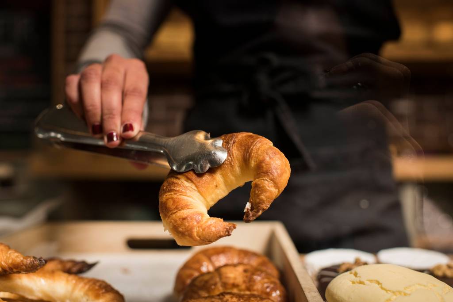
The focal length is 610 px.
<question>Tell me how long the croissant held by tongs at pixel (218, 185) is, end to end. No need to be exact. Don't use digits.</question>
<answer>Five inches.</answer>
<question>If I'm looking through this camera, how far away is the metal tongs at pixel (135, 147)? No need to be exact. Don't use digits.</question>
<answer>Twenty-five inches.</answer>
